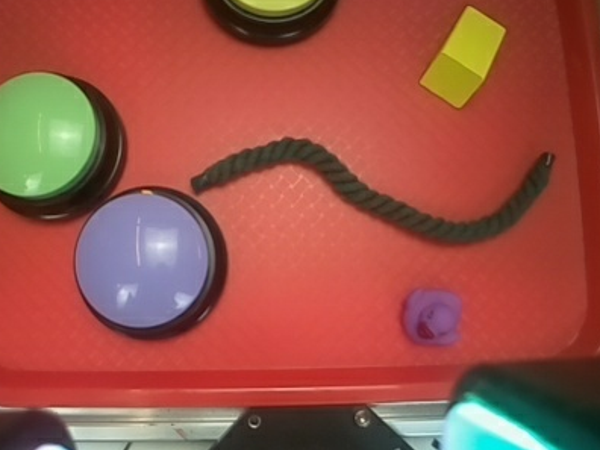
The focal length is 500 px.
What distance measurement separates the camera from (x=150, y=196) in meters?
0.264

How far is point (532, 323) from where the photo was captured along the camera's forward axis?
299 mm

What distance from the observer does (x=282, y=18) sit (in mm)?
293

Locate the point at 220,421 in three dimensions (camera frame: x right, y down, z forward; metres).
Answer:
(-0.046, 0.114, 0.280)

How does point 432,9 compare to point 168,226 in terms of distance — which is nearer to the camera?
point 168,226

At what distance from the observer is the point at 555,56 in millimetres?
323

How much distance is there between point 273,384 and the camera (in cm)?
27.3

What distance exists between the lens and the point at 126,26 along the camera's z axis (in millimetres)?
307

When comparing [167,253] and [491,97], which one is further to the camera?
[491,97]

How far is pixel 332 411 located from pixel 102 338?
0.458 feet

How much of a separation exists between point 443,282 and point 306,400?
0.348 feet

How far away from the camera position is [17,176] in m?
0.259

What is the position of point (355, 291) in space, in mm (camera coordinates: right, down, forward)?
(33, 39, 295)

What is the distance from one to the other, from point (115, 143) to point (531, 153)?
0.815 ft

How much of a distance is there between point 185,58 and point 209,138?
0.173 feet

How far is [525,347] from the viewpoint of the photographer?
0.296 metres

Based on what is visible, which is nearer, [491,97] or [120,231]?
[120,231]

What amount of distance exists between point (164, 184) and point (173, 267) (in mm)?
62

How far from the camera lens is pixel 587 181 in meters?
0.308

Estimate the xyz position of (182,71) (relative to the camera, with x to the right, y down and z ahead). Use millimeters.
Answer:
(-71, -93, 305)

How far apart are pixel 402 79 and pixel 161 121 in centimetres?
14.8
